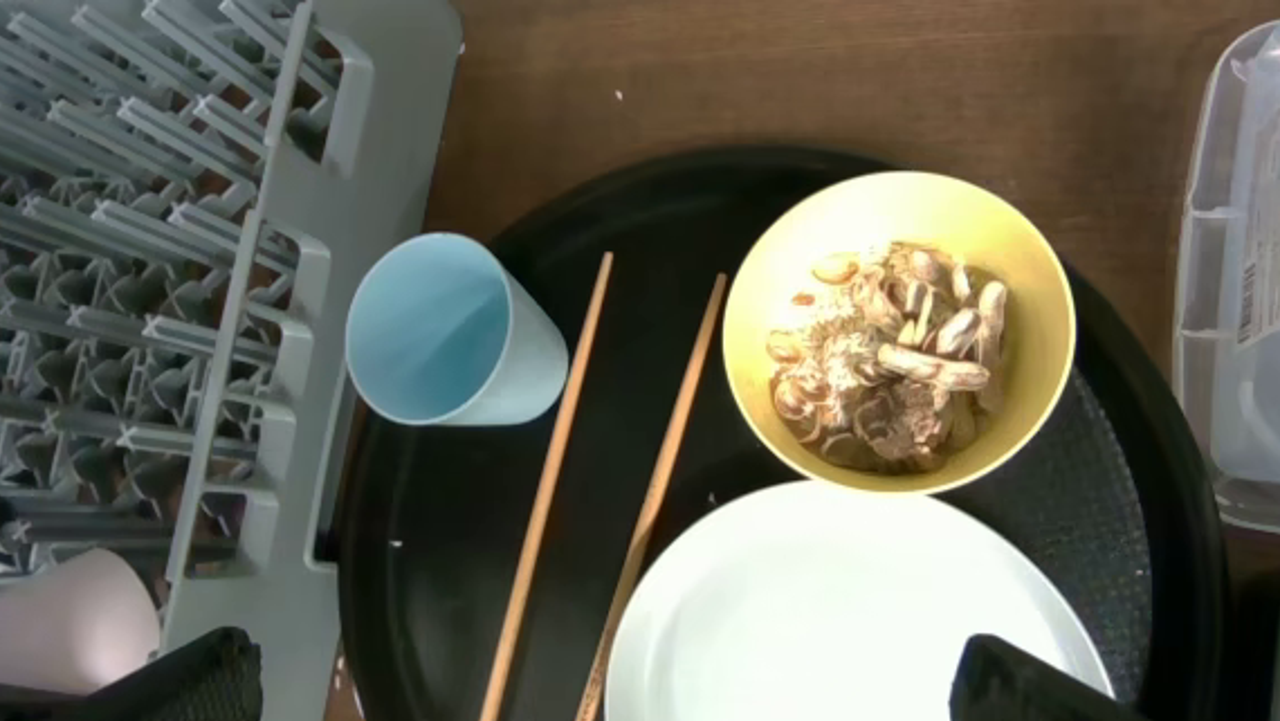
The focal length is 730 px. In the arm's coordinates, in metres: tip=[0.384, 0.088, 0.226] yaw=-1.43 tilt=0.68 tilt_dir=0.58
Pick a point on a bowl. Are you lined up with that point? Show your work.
Bowl: at (894, 205)
Spot straight below the gripper: (779, 581)
Error right in the image ≈ 0.052 m
Error up in the image ≈ 0.145 m
Image right, in the arm's axes = (cos(yaw), sin(yaw)) = (cos(-1.43), sin(-1.43)) = (0.140, -0.990)
Image up, in the arm's axes = (-sin(yaw), cos(yaw)) = (0.990, 0.140)
Move = error right * image right + error up * image up = 0.052 * (0.140, -0.990) + 0.145 * (0.990, 0.140) = (0.151, -0.031) m
New position = tip + move = (0.384, 0.088) + (0.151, -0.031) = (0.535, 0.057) m
Length of the move = sqrt(0.151^2 + (-0.031)^2) = 0.154 m
Lined up (within 0.02 m)? 0.154 >= 0.02, so no
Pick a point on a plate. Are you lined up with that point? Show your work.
Plate: at (816, 598)
Spot straight below the gripper: (779, 581)
Error right in the image ≈ 0.014 m
Error up in the image ≈ -0.006 m
Image right, in the arm's axes = (cos(yaw), sin(yaw)) = (cos(-1.43), sin(-1.43)) = (0.140, -0.990)
Image up, in the arm's axes = (-sin(yaw), cos(yaw)) = (0.990, 0.140)
Move = error right * image right + error up * image up = 0.014 * (0.140, -0.990) + (-0.006) * (0.990, 0.140) = (-0.004, -0.015) m
New position = tip + move = (0.384, 0.088) + (-0.004, -0.015) = (0.380, 0.073) m
Length of the move = sqrt((-0.004)^2 + (-0.015)^2) = 0.016 m
Lined up (within 0.02 m)? 0.016 < 0.02, so yes
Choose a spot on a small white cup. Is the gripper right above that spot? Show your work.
Small white cup: at (456, 356)
Spot straight below the gripper: (779, 581)
Error right in the image ≈ -0.146 m
Error up in the image ≈ 0.103 m
Image right, in the arm's axes = (cos(yaw), sin(yaw)) = (cos(-1.43), sin(-1.43)) = (0.140, -0.990)
Image up, in the arm's axes = (-sin(yaw), cos(yaw)) = (0.990, 0.140)
Move = error right * image right + error up * image up = -0.146 * (0.140, -0.990) + 0.103 * (0.990, 0.140) = (0.082, 0.159) m
New position = tip + move = (0.384, 0.088) + (0.082, 0.159) = (0.466, 0.247) m
Length of the move = sqrt(0.082^2 + 0.159^2) = 0.179 m
Lined up (within 0.02 m)? 0.179 >= 0.02, so no
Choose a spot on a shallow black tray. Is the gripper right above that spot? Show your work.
Shallow black tray: at (1099, 497)
Spot straight below the gripper: (779, 581)
Error right in the image ≈ 0.119 m
Error up in the image ≈ 0.034 m
Image right, in the arm's axes = (cos(yaw), sin(yaw)) = (cos(-1.43), sin(-1.43)) = (0.140, -0.990)
Image up, in the arm's axes = (-sin(yaw), cos(yaw)) = (0.990, 0.140)
Move = error right * image right + error up * image up = 0.119 * (0.140, -0.990) + 0.034 * (0.990, 0.140) = (0.050, -0.113) m
New position = tip + move = (0.384, 0.088) + (0.050, -0.113) = (0.434, -0.025) m
Length of the move = sqrt(0.050^2 + (-0.113)^2) = 0.124 m
Lined up (within 0.02 m)? 0.124 >= 0.02, so no
